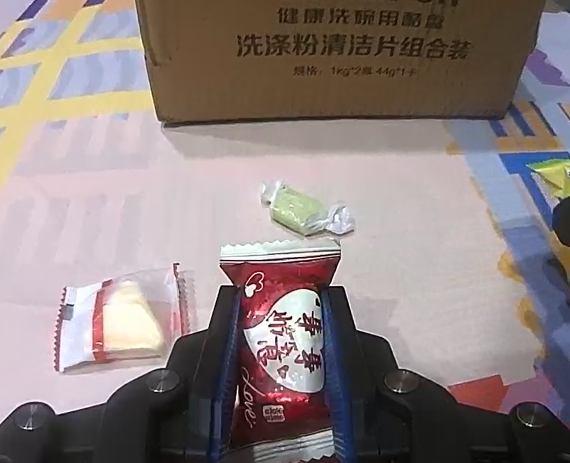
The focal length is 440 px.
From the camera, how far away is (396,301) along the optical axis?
0.619 feet

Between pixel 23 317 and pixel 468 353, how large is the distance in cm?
20.2

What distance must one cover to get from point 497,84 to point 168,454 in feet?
0.874

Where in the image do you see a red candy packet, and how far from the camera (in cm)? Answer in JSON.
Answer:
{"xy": [281, 344], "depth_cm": 10.5}

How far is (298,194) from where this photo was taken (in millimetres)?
212

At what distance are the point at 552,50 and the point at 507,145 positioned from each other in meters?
0.189

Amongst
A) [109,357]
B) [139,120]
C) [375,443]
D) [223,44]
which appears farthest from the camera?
[139,120]

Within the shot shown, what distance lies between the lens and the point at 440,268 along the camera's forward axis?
0.199 metres

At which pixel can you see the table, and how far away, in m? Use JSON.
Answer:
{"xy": [37, 203], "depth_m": 0.220}

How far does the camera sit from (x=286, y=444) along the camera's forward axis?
102mm

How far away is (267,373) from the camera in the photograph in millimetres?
103

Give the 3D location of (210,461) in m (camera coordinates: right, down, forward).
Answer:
(-0.013, 0.041, 0.068)

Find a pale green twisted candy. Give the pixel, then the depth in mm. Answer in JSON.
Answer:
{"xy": [306, 208], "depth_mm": 208}

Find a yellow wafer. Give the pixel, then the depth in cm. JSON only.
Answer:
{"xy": [125, 322], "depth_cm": 16.9}

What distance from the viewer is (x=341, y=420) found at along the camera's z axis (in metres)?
0.079

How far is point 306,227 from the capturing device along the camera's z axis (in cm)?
20.6

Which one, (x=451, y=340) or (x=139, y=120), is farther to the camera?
(x=139, y=120)

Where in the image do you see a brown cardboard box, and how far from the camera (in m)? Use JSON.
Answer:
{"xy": [344, 17], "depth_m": 0.203}

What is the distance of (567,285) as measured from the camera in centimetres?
19.0

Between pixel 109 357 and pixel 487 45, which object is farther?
pixel 487 45

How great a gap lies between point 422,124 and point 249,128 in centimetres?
11.0

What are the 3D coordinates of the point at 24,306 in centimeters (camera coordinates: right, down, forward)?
(-12.4, 3.9, 18.2)
